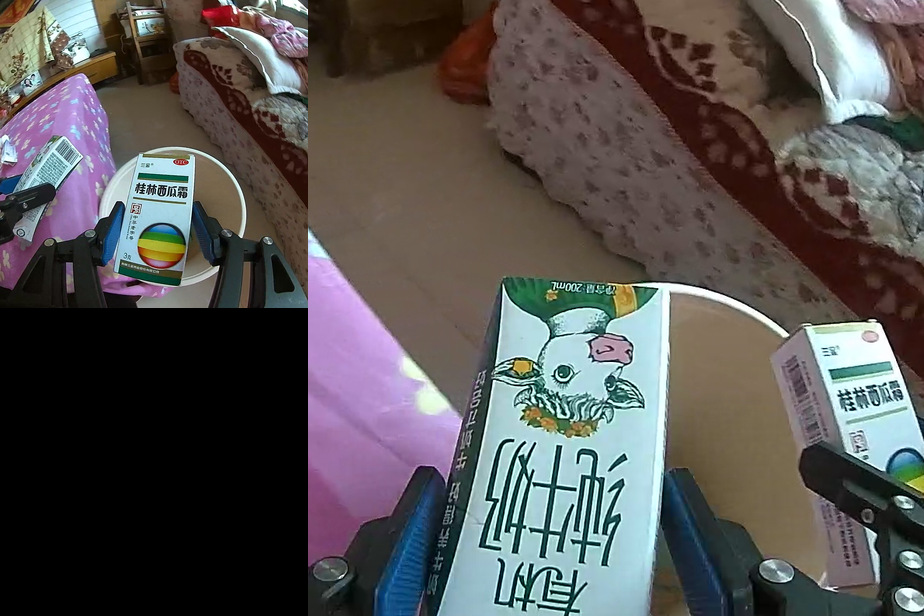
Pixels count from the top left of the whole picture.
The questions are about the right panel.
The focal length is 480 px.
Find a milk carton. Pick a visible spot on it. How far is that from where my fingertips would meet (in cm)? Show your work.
Where the fingertips would meet: at (552, 490), depth ≈ 13.1 cm
Milk carton: at (552, 496), depth ≈ 9.7 cm
Ahead = object depth − fingertip depth = 9.7 − 13.1 = -3.4 cm
Right of the fingertips ≈ 0.0 cm
Down from the fingertips ≈ -0.8 cm
Straight-line distance = √(ahead² + right² + down²) = √((-3.4)² + 0.0² + (-0.8)²) = 3.5 cm
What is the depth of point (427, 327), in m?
0.737
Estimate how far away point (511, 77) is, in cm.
77.2
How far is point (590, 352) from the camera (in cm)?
11.4
